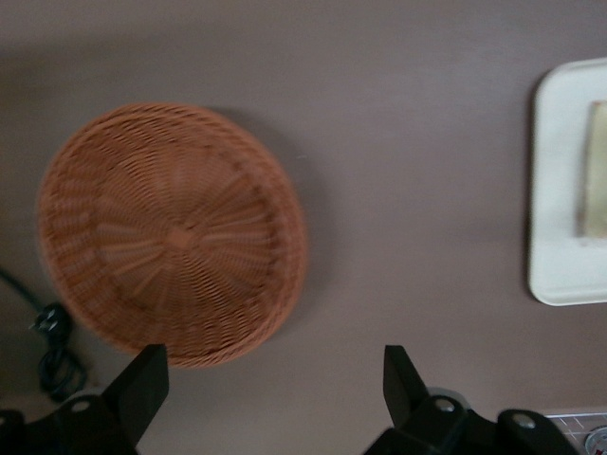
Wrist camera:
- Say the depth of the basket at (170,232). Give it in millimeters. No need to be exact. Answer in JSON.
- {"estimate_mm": 429}
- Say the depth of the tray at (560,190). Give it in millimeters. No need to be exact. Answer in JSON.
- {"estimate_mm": 400}
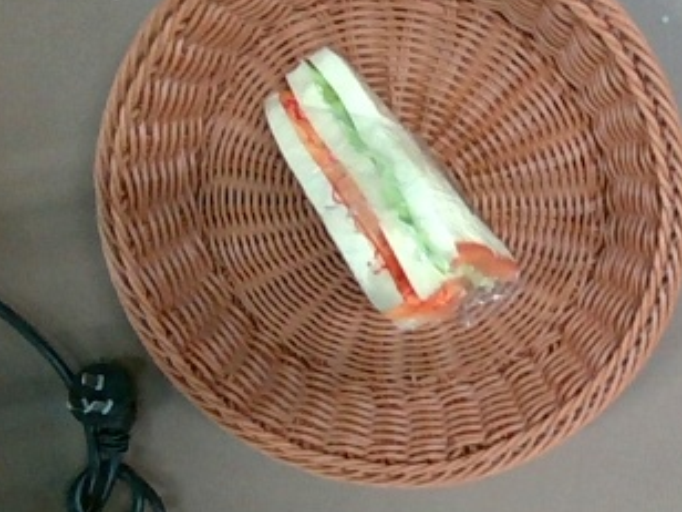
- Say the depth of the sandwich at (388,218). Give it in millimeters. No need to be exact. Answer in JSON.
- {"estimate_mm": 367}
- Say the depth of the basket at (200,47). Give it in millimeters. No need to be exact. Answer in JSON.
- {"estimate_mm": 434}
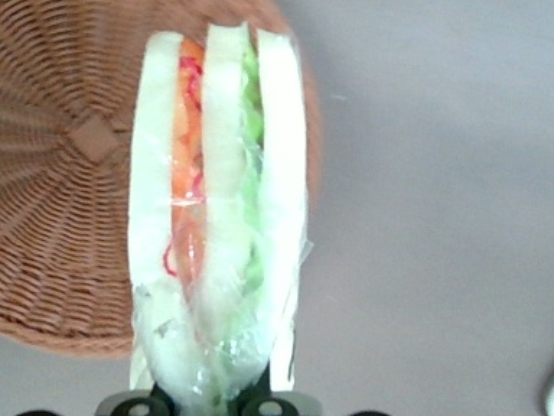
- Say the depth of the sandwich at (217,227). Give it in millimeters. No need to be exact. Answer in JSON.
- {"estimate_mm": 129}
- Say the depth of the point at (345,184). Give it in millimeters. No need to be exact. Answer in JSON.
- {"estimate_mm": 403}
